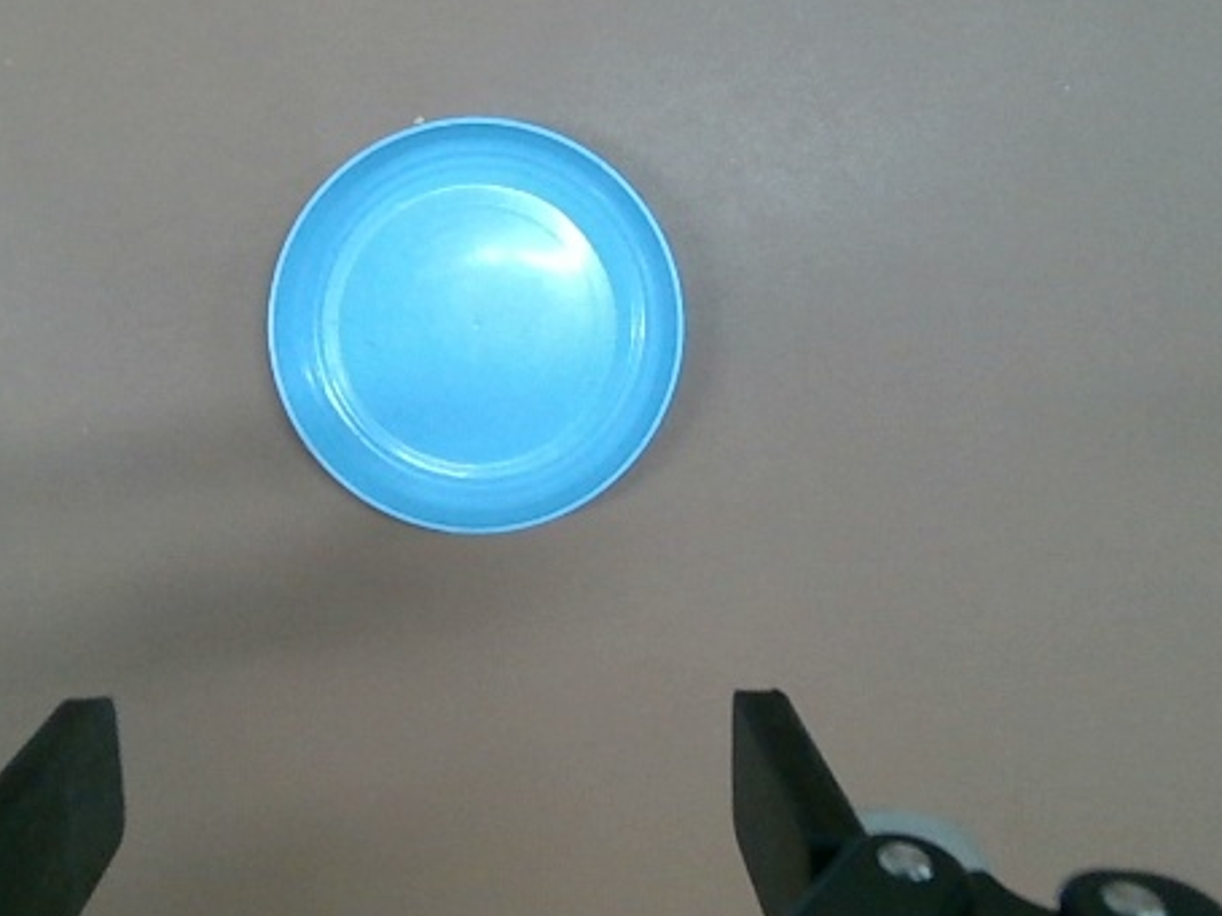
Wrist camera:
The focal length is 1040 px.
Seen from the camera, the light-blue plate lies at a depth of 50.7 cm.
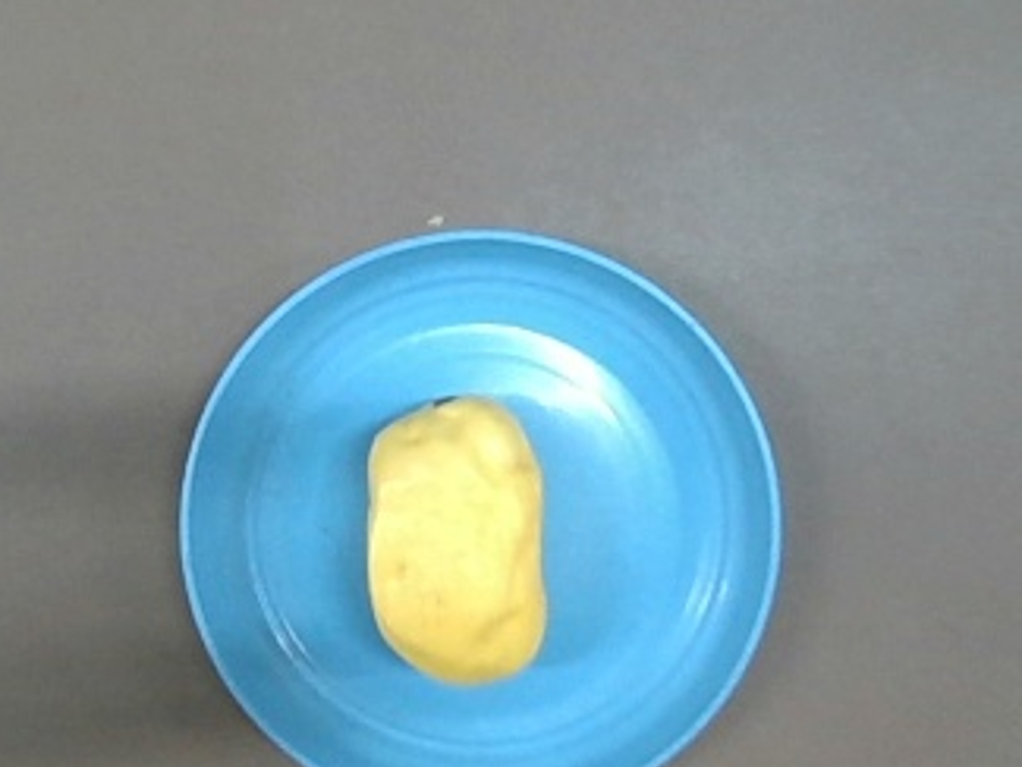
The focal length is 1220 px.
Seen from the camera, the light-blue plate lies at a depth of 40.6 cm.
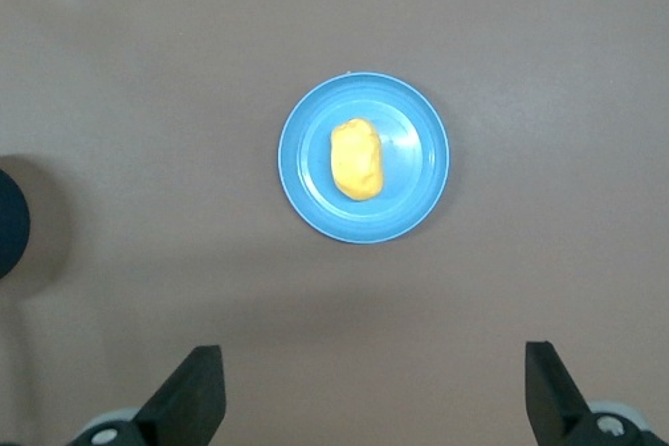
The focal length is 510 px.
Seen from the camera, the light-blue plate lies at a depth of 60.4 cm.
